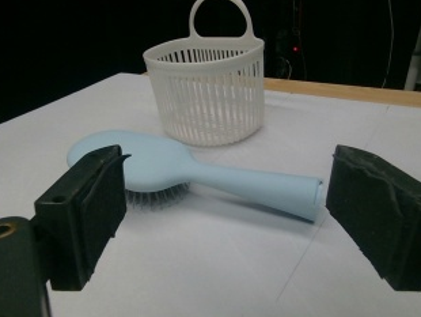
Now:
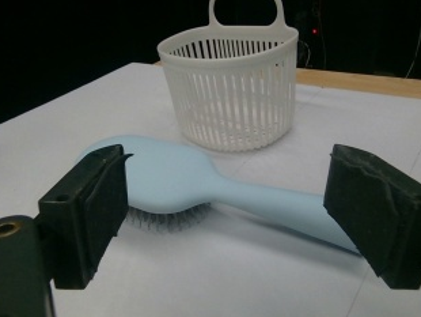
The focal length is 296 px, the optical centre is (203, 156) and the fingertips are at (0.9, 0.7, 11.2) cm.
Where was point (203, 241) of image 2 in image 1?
[181, 217]
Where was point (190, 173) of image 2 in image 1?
[171, 159]
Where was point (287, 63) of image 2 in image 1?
[254, 68]
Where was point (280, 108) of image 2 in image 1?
[250, 109]
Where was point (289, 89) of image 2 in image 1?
[258, 93]
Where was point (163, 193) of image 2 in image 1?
[147, 174]
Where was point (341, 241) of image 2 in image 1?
[298, 211]
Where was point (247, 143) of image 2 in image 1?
[222, 139]
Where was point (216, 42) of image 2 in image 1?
[196, 52]
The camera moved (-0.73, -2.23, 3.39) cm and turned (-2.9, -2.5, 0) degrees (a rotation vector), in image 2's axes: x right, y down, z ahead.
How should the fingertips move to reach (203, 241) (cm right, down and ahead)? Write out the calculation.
In image 1: (181, 217)
Lens distortion: small
With the camera's turn undone = (181, 217) rotated by (2.9, 2.5, 0) degrees = (194, 201)
Disparity in y = 201 − 241 = -40 px
Pixels from centre = 201 − 156 = 45 px
Depth = (focal length × move down − pixels from centre × move ahead) ÷ disparity = (296 × (-2.23) − 45 × 3.39) ÷ (-40) = (-660.08 − 152.55) ÷ (-40) = -812.63 ÷ (-40) = 20.3 cm
Right of the camera = (x − centre x) × depth ÷ focal length = (203 − 203) × 20.3 ÷ 296 = 0.0 cm
Down from the camera = (y − centre y) × depth ÷ focal length = (241 − 156) × 20.3 ÷ 296 = 5.8 cm
Offset = (right, down, depth) − fingertips = (0.0, 5.8, 20.3) − (0.9, 0.7, 11.2) = (-0.9, 5.1, 9.1) cm
Between the fingers? no
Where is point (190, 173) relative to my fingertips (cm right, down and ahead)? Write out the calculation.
In image 1: (171, 159)
Lens distortion: small
With the camera's turn undone = (171, 159) rotated by (2.9, 2.5, 0) degrees = (184, 144)
Disparity in y = 144 − 173 = -29 px
Pixels from centre = 144 − 156 = -12 px
Depth = (focal length × move down − pixels from centre × move ahead) ÷ disparity = (296 × (-2.23) − (-12) × 3.39) ÷ (-29) = (-660.08 − (-40.68)) ÷ (-29) = -619.4 ÷ (-29) = 21.4 cm
Right of the camera = (x − centre x) × depth ÷ focal length = (190 − 203) × 21.4 ÷ 296 = -0.9 cm
Down from the camera = (y − centre y) × depth ÷ focal length = (173 − 156) × 21.4 ÷ 296 = 1.2 cm
Offset = (right, down, depth) − fingertips = (-0.9, 1.2, 21.4) − (0.9, 0.7, 11.2) = (-1.8, 0.5, 10.2) cm
Between the fingers? no
